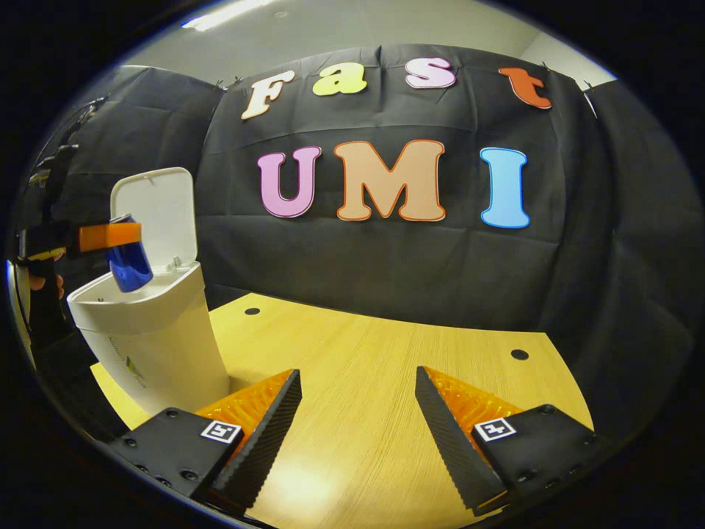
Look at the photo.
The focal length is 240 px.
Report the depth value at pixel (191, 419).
Maybe 2.4 inches.

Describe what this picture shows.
A fisheye view shows a two-jawed gripper over a wooden table, with a second gripper at the left holding a shiny blue object over an open white bin, and colorful letters on a black cloth backdrop.

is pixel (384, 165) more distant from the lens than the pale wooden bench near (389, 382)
yes

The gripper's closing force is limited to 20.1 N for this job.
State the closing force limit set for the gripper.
The closing force limit is 20.1 N.

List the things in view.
Wooden table, white lidded bin, blue object, orange-and-black grippers, colorful letters, black cloth, ceiling light.

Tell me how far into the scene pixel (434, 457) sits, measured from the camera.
I'd estimate 9.1 inches.

